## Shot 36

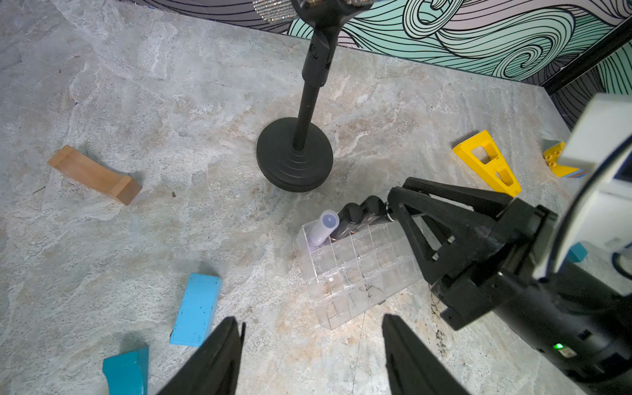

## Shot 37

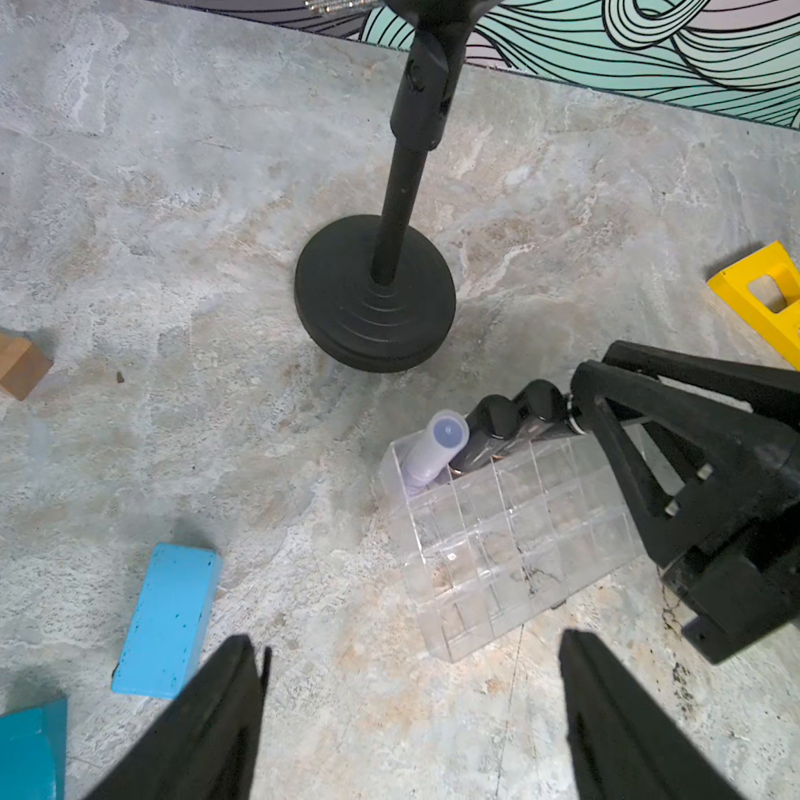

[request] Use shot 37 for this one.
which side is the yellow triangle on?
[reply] Right
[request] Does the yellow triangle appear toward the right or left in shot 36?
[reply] Right
